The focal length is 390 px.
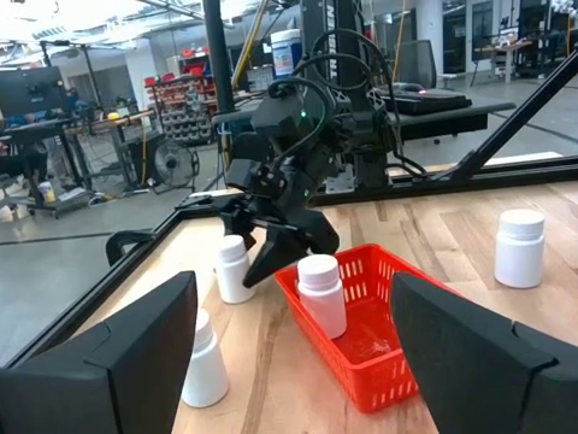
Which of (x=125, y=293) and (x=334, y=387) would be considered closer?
(x=334, y=387)

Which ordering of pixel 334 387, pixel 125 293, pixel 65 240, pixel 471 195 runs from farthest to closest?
pixel 65 240 → pixel 471 195 → pixel 125 293 → pixel 334 387

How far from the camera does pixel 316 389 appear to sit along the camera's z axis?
0.309 m

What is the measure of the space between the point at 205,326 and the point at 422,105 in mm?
950

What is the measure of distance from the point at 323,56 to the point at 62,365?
512mm

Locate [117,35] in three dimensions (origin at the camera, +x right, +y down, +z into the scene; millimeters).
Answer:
(-1922, -2031, 4226)

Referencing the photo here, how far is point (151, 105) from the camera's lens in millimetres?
4402

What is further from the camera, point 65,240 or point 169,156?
point 169,156

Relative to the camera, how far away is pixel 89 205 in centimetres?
403.7

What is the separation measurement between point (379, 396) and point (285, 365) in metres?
0.096

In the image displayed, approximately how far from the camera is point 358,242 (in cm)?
54.7

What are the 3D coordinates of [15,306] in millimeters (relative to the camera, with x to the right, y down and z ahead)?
(-1648, 540, 2208)

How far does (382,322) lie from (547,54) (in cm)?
531.5

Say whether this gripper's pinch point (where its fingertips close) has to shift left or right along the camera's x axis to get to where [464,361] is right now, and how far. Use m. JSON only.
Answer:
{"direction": "right", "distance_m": 0.032}

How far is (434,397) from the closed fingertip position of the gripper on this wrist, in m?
0.042

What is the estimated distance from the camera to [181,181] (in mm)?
4004

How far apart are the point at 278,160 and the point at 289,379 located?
236 mm

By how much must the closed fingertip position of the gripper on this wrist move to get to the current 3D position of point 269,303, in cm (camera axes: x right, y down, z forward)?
(-2.5, 7.6, 32.5)

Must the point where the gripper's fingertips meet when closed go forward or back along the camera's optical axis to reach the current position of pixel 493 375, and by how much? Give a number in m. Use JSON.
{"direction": "back", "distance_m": 0.041}

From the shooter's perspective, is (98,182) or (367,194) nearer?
(367,194)

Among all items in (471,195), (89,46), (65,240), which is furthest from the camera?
(89,46)

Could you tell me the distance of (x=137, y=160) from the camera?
12.891 feet

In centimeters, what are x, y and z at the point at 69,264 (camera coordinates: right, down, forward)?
(-158.7, 34.3, 269.2)

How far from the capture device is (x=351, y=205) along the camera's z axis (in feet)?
2.241

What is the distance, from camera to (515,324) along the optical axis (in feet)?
0.251

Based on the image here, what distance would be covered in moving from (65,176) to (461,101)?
13.750ft

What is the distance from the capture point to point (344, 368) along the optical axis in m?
0.263
